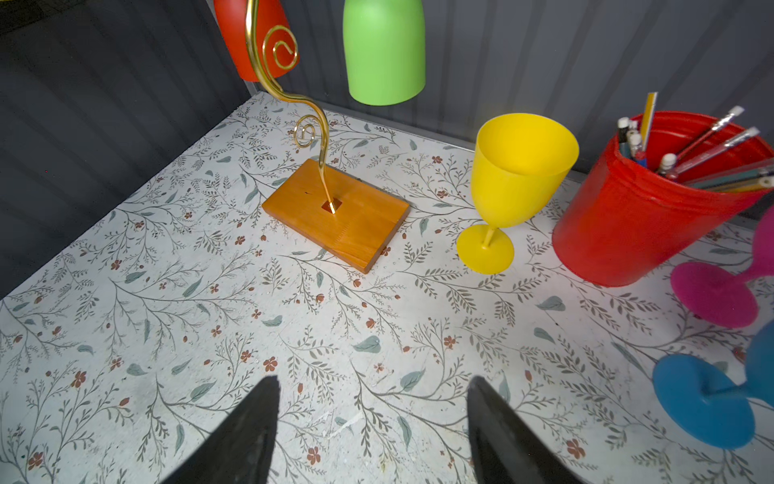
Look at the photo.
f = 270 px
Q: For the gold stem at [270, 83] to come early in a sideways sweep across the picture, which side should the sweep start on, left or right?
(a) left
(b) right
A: (a) left
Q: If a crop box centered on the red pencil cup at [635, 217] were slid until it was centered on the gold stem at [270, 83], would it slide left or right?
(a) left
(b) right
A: (a) left
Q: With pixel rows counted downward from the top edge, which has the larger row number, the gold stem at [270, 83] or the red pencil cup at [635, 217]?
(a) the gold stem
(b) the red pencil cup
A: (b) the red pencil cup
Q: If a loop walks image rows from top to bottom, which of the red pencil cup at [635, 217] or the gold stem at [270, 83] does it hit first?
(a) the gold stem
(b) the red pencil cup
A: (a) the gold stem
